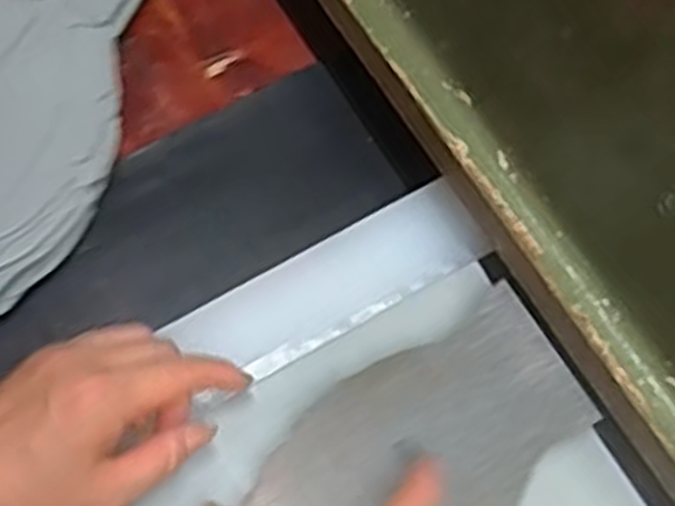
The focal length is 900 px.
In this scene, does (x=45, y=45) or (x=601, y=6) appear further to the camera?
(x=45, y=45)

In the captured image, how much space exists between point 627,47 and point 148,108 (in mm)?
298

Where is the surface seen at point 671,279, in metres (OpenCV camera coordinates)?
(0.140, 0.011, 0.389)

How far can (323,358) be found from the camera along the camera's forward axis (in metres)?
0.459

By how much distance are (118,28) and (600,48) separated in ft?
0.965

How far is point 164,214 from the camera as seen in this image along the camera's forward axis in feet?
1.670

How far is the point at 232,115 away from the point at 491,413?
0.238 meters

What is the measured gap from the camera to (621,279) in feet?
1.378

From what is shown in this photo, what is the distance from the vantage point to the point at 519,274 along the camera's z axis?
0.447 m

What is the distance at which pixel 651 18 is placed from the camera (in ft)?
1.082

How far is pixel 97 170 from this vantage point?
485mm

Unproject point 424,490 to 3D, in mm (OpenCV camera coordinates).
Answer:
(36, 100, 384)

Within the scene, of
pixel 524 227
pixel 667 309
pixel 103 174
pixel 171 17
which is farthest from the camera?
pixel 171 17

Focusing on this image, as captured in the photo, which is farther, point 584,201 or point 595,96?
point 584,201

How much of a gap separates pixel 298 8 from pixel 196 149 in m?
0.196

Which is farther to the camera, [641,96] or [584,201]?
[584,201]

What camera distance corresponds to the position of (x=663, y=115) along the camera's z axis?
13.74 inches

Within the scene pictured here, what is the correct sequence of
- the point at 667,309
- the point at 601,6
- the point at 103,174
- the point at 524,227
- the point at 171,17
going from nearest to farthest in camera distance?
1. the point at 601,6
2. the point at 667,309
3. the point at 524,227
4. the point at 103,174
5. the point at 171,17

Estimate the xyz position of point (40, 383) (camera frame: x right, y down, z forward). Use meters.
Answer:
(-0.126, 0.055, 0.376)

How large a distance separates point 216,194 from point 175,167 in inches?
1.19

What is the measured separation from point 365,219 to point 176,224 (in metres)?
0.107

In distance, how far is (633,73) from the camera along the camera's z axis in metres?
0.353

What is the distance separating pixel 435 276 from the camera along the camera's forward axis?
484 mm
